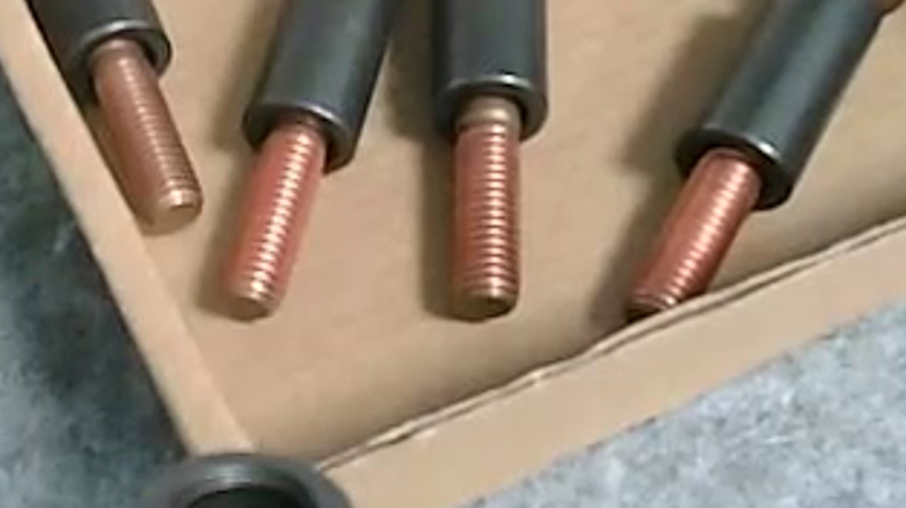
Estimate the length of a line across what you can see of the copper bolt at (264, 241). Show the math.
Physical span ≈ 3.0 cm
Edge pixels: (241, 315), (305, 117)
Span in the image = √((305 - 241)² + (315 - 117)²) = 208 px
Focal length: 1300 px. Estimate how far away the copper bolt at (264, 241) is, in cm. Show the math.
Distance = focal length × physical span / span in the image = 1300 × 3.0 / 208 = 18.8 cm
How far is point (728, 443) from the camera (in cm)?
17.3
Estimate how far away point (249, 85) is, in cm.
20.2
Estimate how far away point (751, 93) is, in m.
0.176
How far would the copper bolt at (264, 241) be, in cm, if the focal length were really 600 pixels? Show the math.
Distance = focal length × physical span / span in the image = 600 × 3.0 / 208 = 8.7 cm
